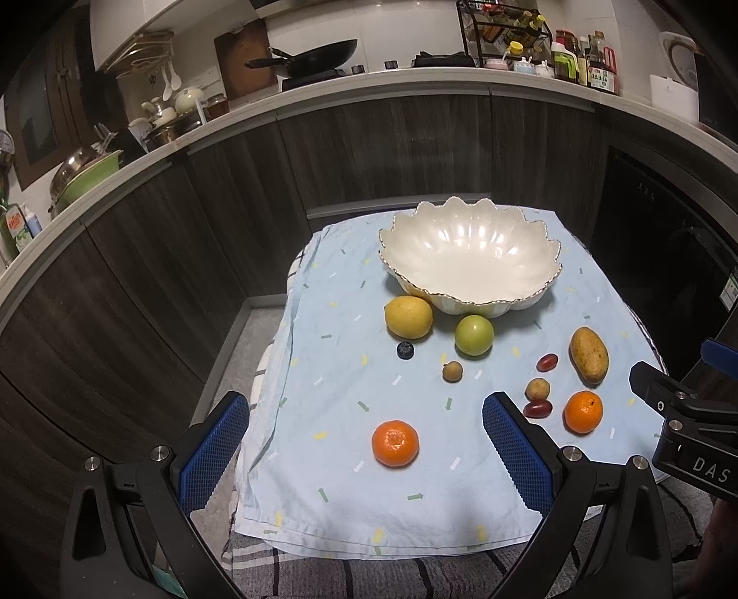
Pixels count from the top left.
Query: Could you tell me the width of the lemon at (408, 314)?
Result: 5.9cm
Query: Say which is more distant from the camera: the green apple or the light blue cloth.
Result: The green apple
Query: Give me the range from the camera to the tangerine at (395, 443).
Result: 23.9cm
Query: Quick check: how far is the green apple at (475, 333) from the tangerine at (395, 443)?
Result: 15.3cm
Query: How far is the white scalloped bowl from where the picture was taken?
Result: 45.8cm
